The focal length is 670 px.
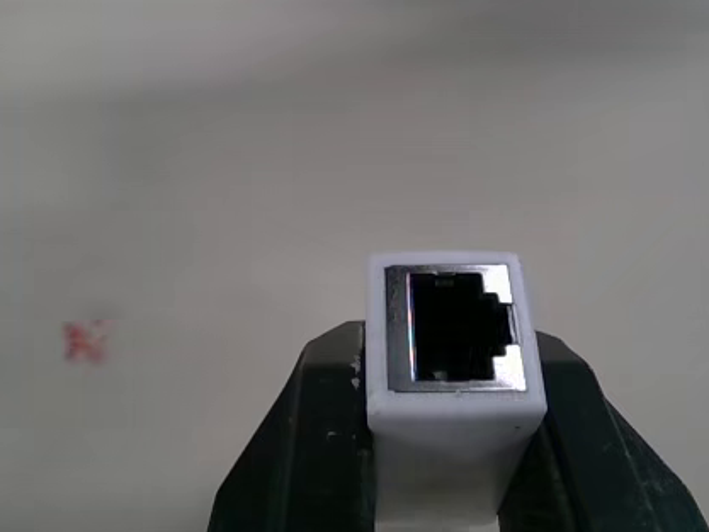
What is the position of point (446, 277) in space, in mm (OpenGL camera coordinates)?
(11, -1, -79)

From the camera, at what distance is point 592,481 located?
62 mm

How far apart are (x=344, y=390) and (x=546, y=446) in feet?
0.072

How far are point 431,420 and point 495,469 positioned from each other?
12 millimetres

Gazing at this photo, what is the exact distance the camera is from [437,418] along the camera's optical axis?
0.227 ft

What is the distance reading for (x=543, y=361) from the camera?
0.078m

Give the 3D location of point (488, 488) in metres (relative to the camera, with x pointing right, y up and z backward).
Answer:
(0.016, -0.027, -0.079)

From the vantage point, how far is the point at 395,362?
7.2 cm

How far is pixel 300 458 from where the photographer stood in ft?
0.212

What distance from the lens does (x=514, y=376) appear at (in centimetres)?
7.0

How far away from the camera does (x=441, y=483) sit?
0.077 metres

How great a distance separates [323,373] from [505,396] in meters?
0.021

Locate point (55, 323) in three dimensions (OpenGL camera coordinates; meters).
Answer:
(-0.054, -0.011, -0.122)

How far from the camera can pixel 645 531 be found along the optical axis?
5.9cm

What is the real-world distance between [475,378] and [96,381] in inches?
2.73

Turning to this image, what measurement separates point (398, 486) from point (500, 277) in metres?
0.027

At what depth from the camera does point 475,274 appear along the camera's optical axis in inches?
3.10
